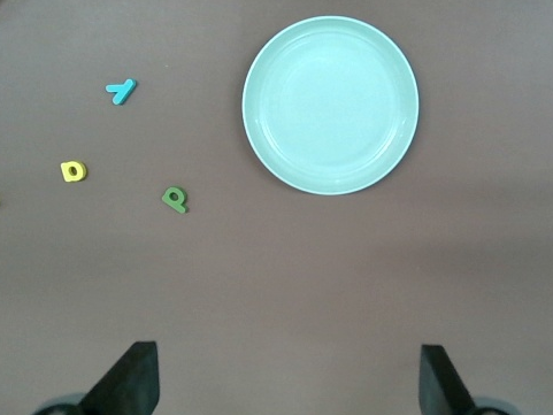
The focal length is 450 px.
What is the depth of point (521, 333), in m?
0.597
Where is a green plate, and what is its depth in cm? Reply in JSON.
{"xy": [329, 104], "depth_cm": 52.0}
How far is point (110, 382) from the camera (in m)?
0.119
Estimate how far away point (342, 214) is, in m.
0.556
